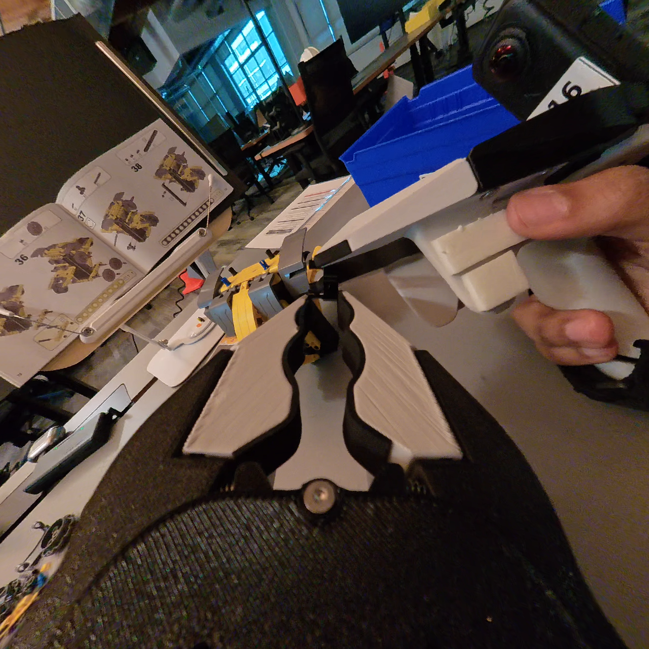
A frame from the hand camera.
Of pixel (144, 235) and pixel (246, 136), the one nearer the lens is pixel (144, 235).
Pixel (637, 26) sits 216.0 cm from the camera.
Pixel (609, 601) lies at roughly 12.0 cm from the camera.
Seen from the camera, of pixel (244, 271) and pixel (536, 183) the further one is pixel (244, 271).
